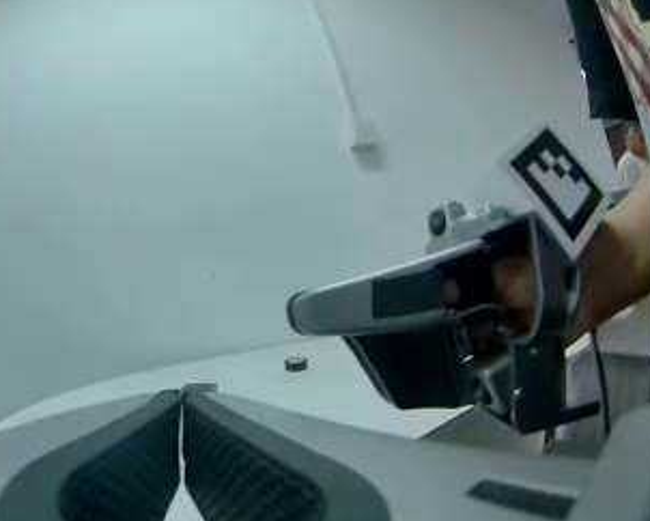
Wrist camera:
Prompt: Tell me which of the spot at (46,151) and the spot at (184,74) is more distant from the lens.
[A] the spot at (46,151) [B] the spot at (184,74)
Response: B

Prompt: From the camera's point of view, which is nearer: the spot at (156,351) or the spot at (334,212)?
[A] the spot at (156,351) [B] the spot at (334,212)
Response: A

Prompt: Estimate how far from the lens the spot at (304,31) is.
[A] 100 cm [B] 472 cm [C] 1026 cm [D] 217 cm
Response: A

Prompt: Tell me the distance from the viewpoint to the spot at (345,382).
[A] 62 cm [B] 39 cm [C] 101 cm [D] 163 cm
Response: A

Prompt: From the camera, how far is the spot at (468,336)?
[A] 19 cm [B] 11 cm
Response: A

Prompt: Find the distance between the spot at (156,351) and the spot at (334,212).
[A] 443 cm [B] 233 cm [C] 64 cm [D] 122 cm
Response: C

